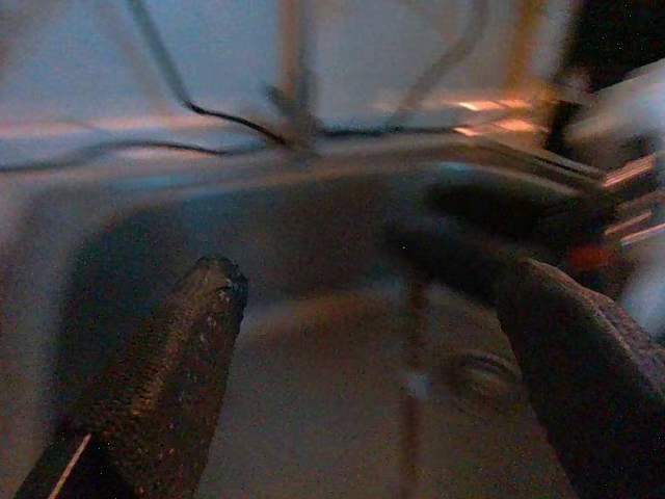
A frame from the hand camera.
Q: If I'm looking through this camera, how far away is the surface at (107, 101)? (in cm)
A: From the viewpoint of this photo, the surface at (107, 101) is 37.9 cm away.
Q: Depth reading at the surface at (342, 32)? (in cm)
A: By my estimate, the surface at (342, 32) is 44.3 cm from the camera.
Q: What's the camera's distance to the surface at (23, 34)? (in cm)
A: From the lens, the surface at (23, 34) is about 32.8 cm away.
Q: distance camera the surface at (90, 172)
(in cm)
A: The surface at (90, 172) appears at a camera distance of 35.6 cm.
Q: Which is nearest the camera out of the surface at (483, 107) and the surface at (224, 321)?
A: The surface at (483, 107) and the surface at (224, 321) differ in depth, and the closer of them is the surface at (224, 321).
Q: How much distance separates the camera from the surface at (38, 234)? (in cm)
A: The picture puts the surface at (38, 234) at a depth of 27.3 cm.
